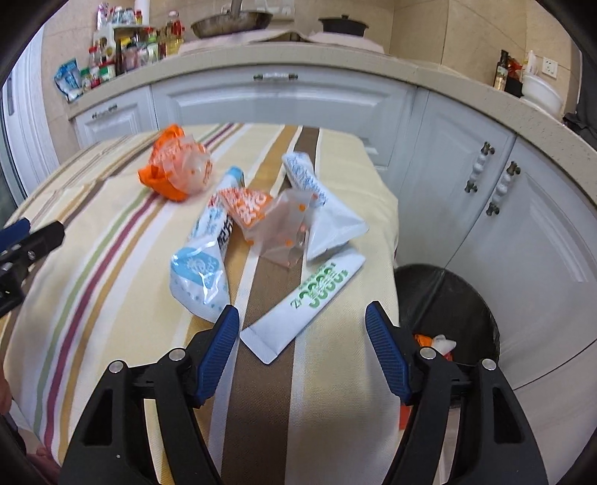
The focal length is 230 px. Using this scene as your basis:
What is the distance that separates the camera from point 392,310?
13.1cm

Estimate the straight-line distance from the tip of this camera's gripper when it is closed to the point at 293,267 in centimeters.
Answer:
3.4

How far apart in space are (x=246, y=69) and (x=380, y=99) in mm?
393

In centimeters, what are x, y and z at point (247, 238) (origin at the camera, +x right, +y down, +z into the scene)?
(-3.6, -0.8, 14.8)

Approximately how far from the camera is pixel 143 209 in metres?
0.187

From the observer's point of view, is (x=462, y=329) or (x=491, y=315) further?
(x=462, y=329)

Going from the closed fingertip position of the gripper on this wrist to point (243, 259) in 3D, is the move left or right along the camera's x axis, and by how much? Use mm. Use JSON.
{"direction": "left", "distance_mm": 41}

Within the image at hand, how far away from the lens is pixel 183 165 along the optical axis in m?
0.168

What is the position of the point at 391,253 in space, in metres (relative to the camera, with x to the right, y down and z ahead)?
(0.069, 0.002, 0.166)

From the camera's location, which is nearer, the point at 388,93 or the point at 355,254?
the point at 355,254

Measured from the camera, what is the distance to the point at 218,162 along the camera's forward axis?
0.254m

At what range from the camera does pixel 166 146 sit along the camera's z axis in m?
0.164

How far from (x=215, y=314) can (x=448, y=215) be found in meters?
0.548

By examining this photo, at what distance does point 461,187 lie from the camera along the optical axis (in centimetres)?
40.6

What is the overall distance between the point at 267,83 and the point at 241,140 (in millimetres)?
352

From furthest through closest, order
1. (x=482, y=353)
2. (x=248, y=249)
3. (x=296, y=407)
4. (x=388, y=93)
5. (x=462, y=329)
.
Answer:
(x=388, y=93)
(x=462, y=329)
(x=482, y=353)
(x=248, y=249)
(x=296, y=407)

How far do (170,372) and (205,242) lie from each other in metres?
0.077

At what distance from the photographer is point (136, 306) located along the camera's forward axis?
4.68 inches

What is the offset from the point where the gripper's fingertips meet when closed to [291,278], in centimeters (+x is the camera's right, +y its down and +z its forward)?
(-0.7, -1.9, 1.6)

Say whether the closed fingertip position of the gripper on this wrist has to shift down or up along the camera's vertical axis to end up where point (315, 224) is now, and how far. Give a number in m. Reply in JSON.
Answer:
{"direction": "up", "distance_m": 0.053}

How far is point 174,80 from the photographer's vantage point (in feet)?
1.459

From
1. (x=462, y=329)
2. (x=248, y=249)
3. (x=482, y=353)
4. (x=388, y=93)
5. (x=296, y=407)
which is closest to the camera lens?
(x=296, y=407)

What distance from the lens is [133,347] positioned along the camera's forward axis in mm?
100

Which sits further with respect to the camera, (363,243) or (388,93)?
(388,93)

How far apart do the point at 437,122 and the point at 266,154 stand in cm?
49.0

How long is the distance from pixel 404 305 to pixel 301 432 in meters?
0.382

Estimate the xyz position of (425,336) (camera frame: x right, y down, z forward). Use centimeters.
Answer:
(24.9, 17.2, 38.9)
